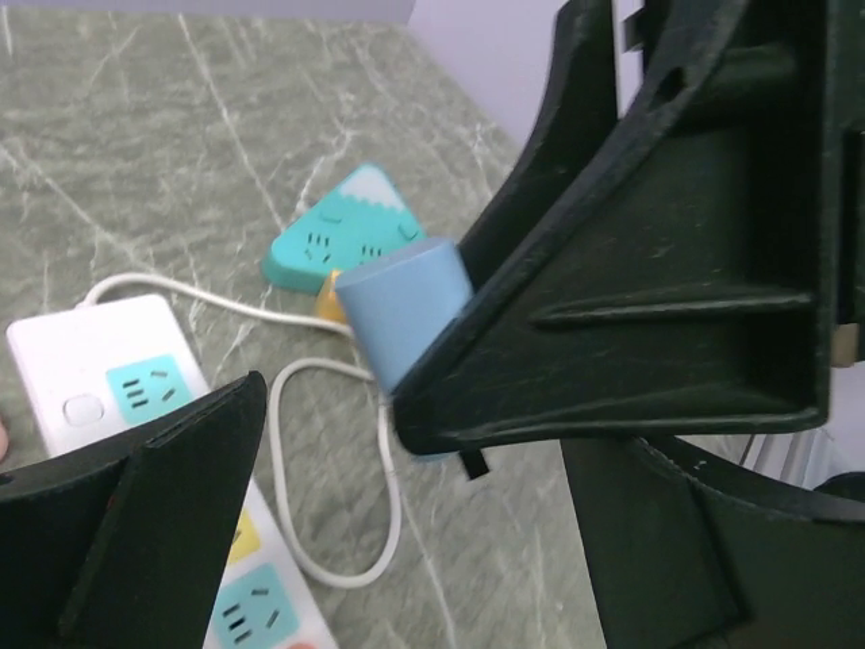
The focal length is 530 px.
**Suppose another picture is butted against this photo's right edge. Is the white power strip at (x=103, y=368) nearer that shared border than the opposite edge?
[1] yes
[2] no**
2

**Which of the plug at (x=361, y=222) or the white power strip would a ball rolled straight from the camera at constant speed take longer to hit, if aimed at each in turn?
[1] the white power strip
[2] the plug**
2

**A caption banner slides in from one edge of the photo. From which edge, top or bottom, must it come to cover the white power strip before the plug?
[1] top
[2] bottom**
2

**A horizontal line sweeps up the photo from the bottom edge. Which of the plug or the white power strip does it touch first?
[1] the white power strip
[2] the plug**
1

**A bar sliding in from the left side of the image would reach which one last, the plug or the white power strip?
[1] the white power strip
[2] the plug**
2

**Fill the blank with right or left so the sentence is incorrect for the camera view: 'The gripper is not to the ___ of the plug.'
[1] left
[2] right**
2

